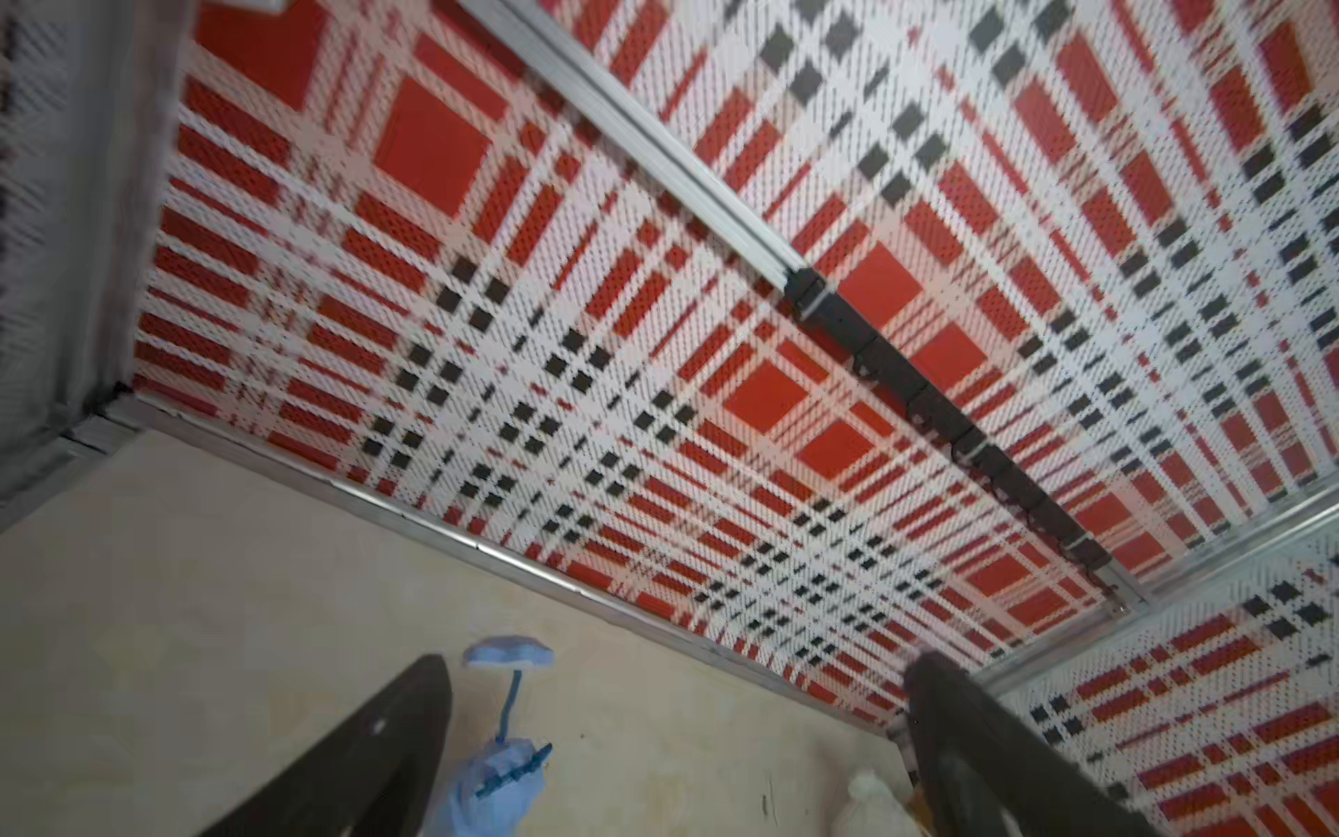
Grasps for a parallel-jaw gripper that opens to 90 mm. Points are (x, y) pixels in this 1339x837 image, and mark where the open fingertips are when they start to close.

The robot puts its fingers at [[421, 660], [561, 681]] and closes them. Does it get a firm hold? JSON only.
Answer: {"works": true}

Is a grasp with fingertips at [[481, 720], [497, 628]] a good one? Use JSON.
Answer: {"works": true}

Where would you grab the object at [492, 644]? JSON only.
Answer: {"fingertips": [[487, 729], [494, 620]]}

